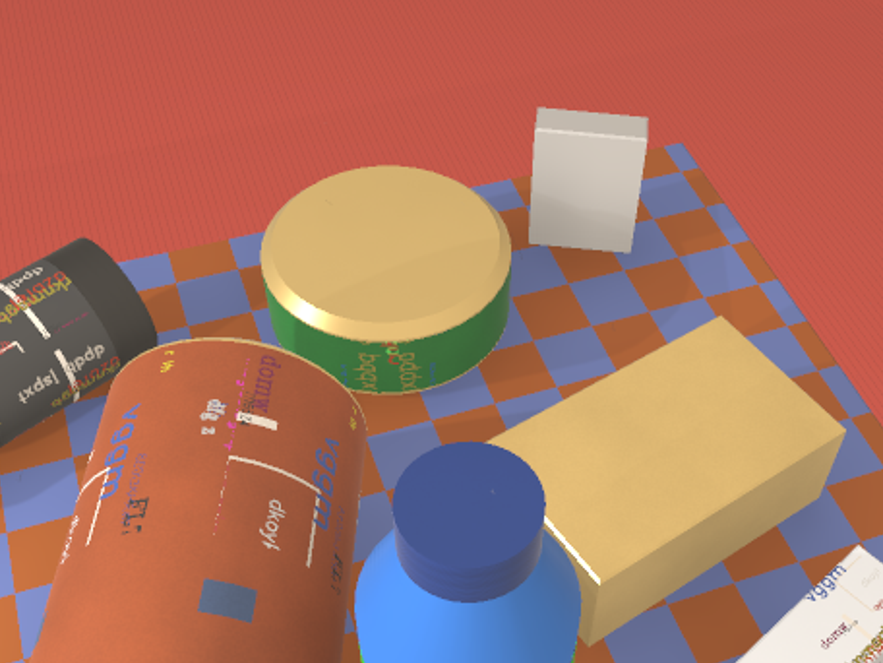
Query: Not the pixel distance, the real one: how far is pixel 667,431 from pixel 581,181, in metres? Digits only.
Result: 0.12
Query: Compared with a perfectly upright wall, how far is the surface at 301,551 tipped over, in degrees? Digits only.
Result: 41
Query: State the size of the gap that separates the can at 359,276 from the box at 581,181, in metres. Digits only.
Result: 0.02
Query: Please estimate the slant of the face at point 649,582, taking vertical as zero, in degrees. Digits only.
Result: 0
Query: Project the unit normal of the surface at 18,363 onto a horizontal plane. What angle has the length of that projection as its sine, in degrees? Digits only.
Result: 51
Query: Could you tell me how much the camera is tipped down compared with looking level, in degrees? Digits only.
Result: 47
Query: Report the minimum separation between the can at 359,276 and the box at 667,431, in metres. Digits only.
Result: 0.05
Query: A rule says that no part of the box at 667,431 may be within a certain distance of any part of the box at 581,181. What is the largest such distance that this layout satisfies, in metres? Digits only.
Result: 0.07
